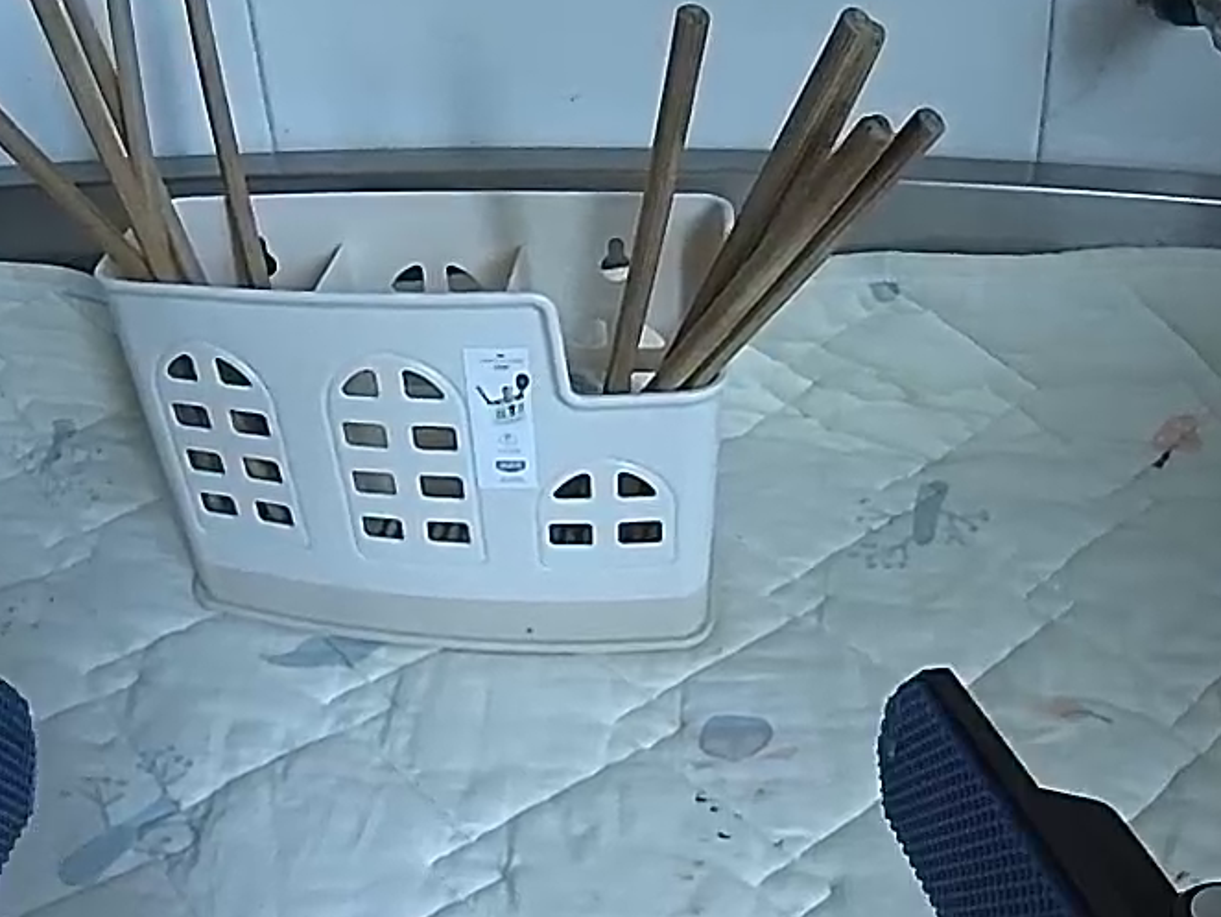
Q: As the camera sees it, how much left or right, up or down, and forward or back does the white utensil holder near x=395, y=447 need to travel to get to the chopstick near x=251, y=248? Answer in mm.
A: left: 52 millimeters, up: 66 millimeters and forward: 39 millimeters
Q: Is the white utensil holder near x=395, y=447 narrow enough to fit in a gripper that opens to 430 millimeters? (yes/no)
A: yes
